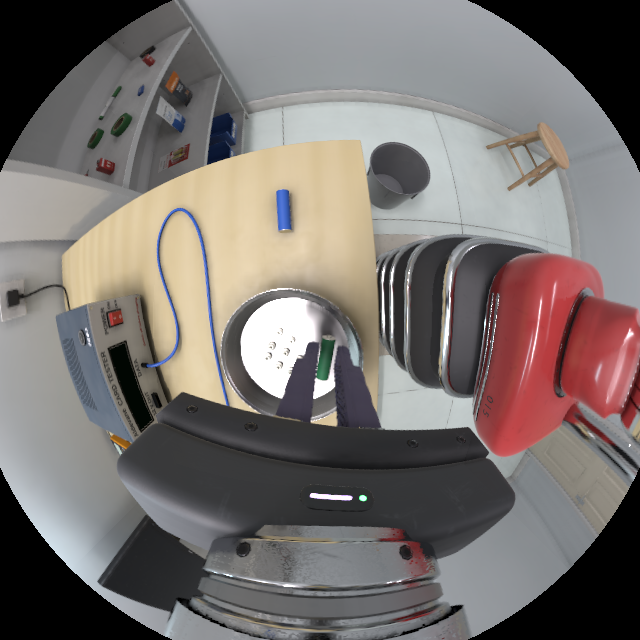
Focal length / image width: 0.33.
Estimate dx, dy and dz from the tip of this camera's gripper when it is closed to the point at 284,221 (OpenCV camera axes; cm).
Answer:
(-4.4, -13.8, -0.1)

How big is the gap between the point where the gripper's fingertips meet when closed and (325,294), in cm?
6.8

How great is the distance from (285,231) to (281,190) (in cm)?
4.7

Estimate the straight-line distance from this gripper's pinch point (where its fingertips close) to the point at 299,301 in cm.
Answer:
6.4

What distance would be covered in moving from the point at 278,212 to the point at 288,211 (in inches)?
0.42

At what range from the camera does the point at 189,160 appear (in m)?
0.488

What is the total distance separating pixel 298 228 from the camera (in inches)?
8.60

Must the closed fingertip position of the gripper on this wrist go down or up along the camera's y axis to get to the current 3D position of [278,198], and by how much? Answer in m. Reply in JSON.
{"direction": "up", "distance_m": 0.165}

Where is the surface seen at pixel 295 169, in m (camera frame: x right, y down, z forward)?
(-0.028, -0.175, 0.203)

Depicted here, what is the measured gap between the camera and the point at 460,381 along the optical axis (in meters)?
0.330

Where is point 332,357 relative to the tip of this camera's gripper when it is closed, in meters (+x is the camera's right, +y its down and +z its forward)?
(0.007, 0.006, 0.019)

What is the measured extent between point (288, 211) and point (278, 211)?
0.011 metres

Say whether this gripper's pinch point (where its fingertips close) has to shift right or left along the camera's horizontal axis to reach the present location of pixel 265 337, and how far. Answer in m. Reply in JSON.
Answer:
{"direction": "left", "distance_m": 0.068}

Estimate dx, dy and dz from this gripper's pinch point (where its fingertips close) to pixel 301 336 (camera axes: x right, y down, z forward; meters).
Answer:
(-0.027, -0.016, 0.026)

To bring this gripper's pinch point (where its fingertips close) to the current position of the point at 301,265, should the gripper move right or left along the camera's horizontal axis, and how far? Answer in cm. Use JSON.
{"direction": "left", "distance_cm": 2.7}

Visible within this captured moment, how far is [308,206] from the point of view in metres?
0.213

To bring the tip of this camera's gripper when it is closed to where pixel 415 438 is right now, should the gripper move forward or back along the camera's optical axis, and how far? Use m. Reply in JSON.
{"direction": "back", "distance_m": 0.138}

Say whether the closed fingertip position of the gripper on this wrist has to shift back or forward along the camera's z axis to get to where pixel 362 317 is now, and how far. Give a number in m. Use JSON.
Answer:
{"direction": "forward", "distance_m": 0.031}

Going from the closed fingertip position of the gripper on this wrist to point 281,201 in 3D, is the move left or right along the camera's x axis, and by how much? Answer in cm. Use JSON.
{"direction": "left", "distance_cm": 4.8}

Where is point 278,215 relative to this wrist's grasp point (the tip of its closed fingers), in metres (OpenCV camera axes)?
(-0.051, -0.146, -0.001)
